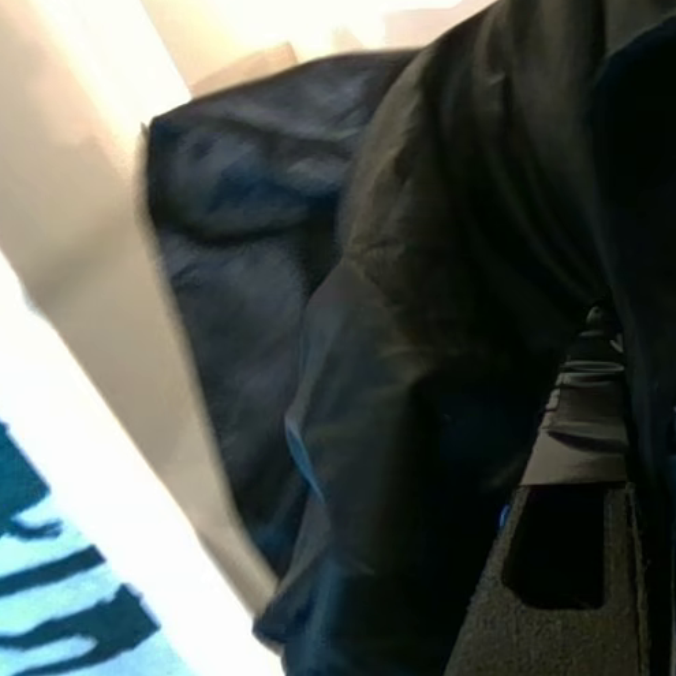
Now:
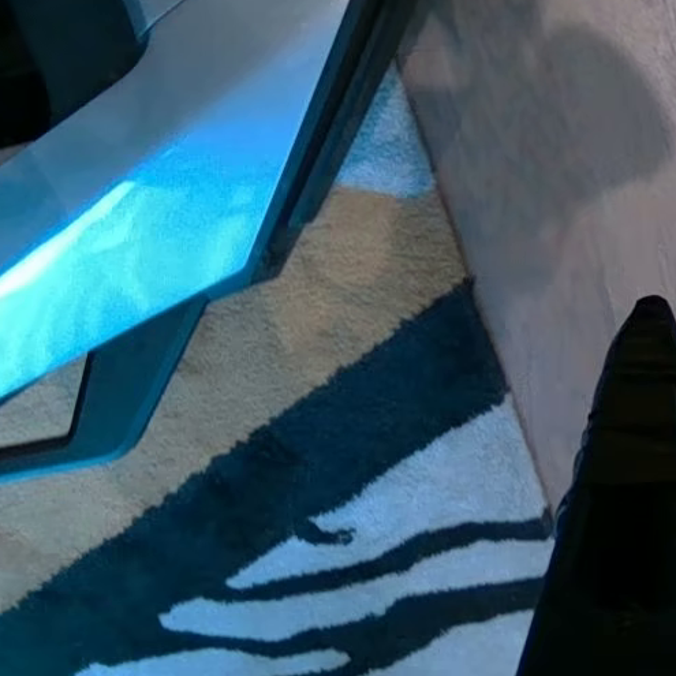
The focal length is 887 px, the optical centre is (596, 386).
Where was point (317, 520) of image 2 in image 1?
[21, 517]
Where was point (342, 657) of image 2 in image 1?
[88, 642]
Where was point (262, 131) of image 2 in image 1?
out of view
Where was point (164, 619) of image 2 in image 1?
out of view
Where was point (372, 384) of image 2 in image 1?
hidden
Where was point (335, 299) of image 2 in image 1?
out of view
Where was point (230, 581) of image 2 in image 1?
out of view
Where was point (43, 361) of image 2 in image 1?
out of view
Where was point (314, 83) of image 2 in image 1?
out of view
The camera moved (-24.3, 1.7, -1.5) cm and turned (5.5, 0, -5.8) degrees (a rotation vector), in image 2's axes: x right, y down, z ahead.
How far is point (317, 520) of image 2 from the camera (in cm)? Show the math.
Match in image 1: (21, 517)
Lens distortion: small
Corrected for the turn = (21, 517) rotated by (-5.5, 0, 5.8) degrees = (-3, 545)
Shift in x = -3 − 317 = -320 px
Pixels from centre = -3 − 596 = -599 px
Depth = (focal length × move right − pixels from centre × move ahead) / shift = (887 × (-24.3) − (-599) × (-1.5)) / (-320) = (-21554.1 − 898.5) / (-320) = -22452.6 / (-320) = 70.2 cm
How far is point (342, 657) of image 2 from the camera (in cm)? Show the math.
Match in image 1: (88, 642)
Lens distortion: small
Corrected for the turn = (88, 642) rotated by (-5.5, 0, 5.8) degrees = (44, 682)
Shift in x = 44 − 342 = -298 px
Pixels from centre = 44 − 596 = -552 px
Depth = (focal length × move right − pixels from centre × move ahead) / shift = (887 × (-24.3) − (-552) × (-1.5)) / (-298) = (-21554.1 − 828) / (-298) = -22382.1 / (-298) = 75.1 cm
